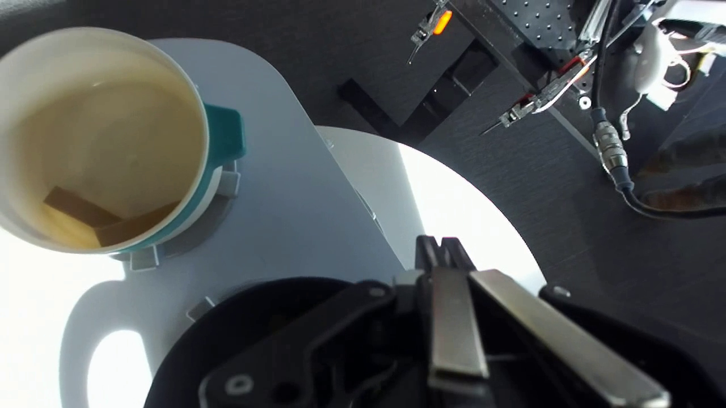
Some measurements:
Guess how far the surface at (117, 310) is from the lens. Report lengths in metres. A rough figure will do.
0.29 m.

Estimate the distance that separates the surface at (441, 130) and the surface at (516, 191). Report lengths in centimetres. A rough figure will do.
39 cm.

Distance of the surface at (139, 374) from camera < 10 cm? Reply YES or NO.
NO.

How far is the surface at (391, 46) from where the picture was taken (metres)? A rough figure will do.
1.63 m.

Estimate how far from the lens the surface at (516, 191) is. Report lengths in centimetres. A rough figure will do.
166 cm.

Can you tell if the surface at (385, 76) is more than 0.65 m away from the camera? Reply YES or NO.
YES.

